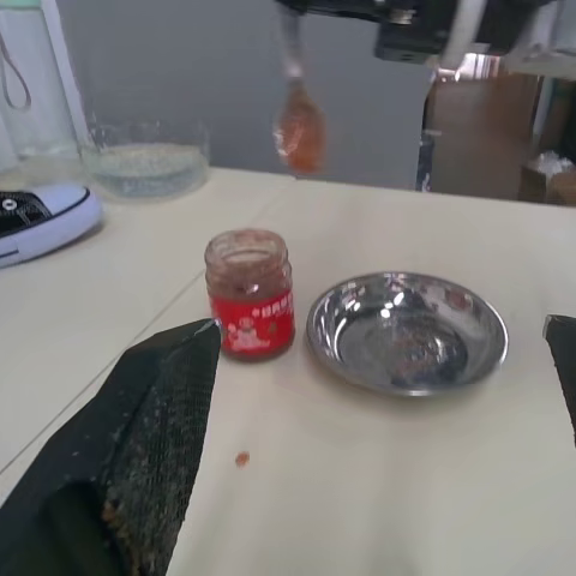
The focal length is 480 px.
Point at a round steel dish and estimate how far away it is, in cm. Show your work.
Location: (397, 333)
Opposite edges: (307, 334), (507, 334)
Apparent size = 507 - 307 = 200 px
Physical size ≈ 14.0 cm
Distance = focal length · physical size / apparent size = 480 · 14.0 / 200 = 33.6 cm
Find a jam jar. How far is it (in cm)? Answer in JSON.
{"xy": [247, 263], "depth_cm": 29.9}
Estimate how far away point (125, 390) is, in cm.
6.7
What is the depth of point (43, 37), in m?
0.535
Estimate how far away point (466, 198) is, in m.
0.613
